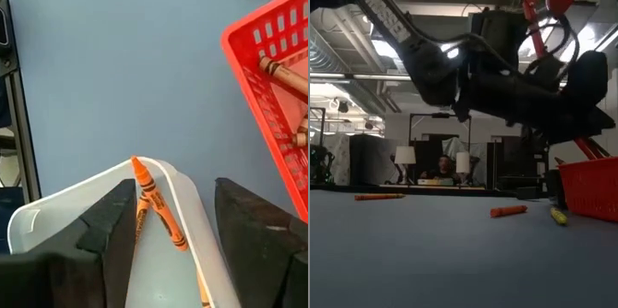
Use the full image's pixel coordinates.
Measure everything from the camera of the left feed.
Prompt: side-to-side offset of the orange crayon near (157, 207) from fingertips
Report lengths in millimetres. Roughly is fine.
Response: 6 millimetres to the left.

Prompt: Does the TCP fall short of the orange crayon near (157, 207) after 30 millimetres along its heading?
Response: Yes.

